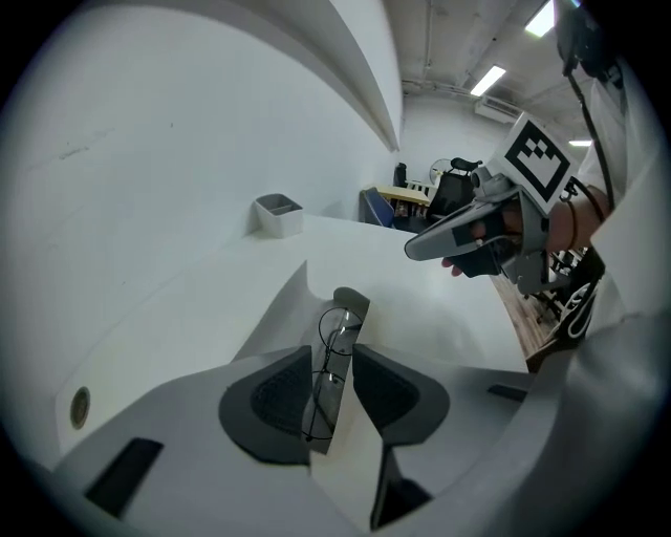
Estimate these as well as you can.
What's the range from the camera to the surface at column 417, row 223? It's about 128.3 centimeters away.
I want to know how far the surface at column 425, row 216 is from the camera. Maybe 136.3 centimeters.
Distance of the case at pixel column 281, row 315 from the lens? Somewhere near 15.1 centimeters.
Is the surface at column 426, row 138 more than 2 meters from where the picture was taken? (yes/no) Yes
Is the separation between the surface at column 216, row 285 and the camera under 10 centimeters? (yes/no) No
